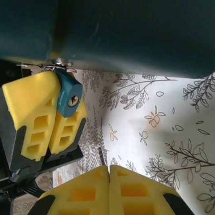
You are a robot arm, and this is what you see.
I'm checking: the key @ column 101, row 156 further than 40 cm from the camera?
No.

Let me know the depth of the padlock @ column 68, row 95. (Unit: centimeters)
10.9

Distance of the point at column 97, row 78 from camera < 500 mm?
Yes.

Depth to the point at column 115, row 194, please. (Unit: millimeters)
63

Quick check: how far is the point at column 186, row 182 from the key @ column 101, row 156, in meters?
0.112

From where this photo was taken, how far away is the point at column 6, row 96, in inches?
4.4

